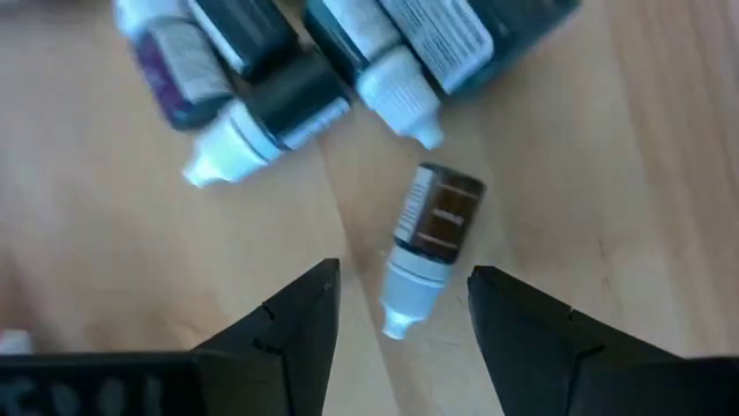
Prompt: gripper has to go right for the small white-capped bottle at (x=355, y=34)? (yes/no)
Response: No

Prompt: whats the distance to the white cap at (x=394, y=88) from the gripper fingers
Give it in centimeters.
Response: 5.3 cm

